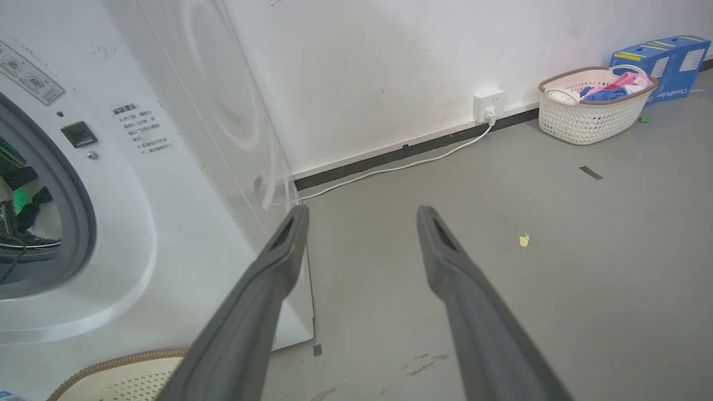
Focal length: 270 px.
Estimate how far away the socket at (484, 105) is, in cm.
93.6
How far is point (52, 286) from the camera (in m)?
0.34
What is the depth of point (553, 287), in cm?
51.6
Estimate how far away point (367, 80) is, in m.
0.78
